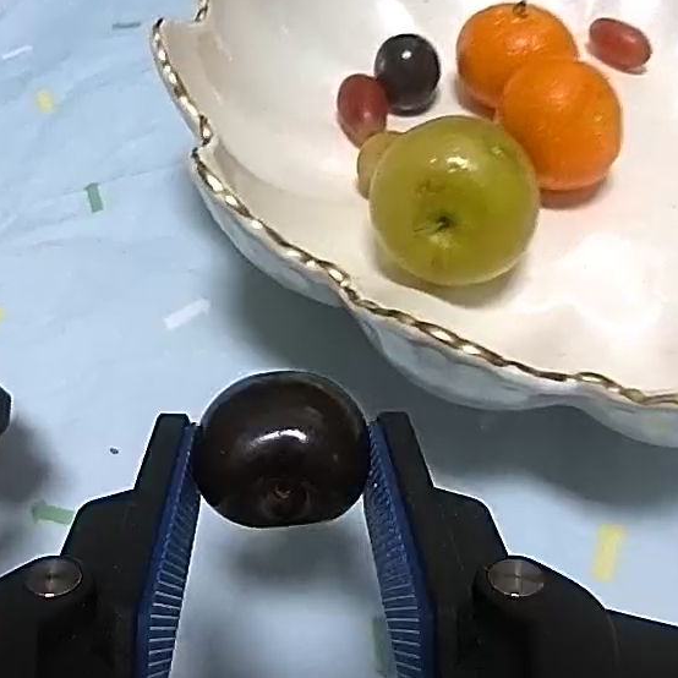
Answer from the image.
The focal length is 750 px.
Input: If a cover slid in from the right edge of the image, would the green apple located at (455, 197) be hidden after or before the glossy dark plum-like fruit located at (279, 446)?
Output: Before
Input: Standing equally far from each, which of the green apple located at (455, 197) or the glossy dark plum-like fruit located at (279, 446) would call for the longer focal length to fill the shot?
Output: The glossy dark plum-like fruit
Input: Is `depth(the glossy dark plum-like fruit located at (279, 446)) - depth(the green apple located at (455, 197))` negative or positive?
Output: Negative
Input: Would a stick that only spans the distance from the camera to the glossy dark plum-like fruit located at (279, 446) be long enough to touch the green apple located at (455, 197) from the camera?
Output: No
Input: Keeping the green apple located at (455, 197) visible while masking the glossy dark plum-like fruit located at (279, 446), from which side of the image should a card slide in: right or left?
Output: Left
